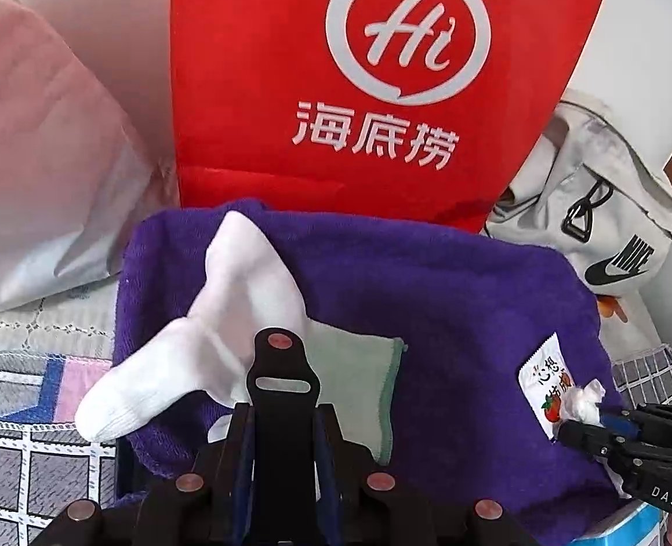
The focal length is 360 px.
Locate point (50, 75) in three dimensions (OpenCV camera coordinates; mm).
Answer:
(-117, -95, 101)

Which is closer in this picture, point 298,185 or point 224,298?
point 224,298

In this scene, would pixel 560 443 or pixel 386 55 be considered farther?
pixel 560 443

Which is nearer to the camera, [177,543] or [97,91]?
[177,543]

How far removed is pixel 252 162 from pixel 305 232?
2.04 inches

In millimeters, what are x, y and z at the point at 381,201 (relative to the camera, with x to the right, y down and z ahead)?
(30, -47, 228)

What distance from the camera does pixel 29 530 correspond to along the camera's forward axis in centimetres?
8.5

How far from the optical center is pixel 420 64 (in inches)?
6.22

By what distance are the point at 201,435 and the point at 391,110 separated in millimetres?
187

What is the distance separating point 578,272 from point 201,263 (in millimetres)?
329

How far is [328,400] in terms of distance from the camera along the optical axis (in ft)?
0.55

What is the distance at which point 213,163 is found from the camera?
0.19 meters

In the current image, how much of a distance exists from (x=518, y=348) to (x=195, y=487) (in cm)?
24.2

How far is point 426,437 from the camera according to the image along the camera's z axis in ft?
0.58

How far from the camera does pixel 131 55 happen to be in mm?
189

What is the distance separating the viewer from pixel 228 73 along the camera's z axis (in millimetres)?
152

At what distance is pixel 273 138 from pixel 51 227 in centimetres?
12.6

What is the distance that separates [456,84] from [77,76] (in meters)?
0.19

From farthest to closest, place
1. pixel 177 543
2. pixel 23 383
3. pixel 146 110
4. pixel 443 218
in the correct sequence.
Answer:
pixel 443 218
pixel 146 110
pixel 23 383
pixel 177 543

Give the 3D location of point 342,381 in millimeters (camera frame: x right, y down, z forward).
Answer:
(4, 55, 176)

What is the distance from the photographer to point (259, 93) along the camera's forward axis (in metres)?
0.16

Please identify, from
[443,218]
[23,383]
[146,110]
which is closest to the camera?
[23,383]

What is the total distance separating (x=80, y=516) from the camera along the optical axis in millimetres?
47
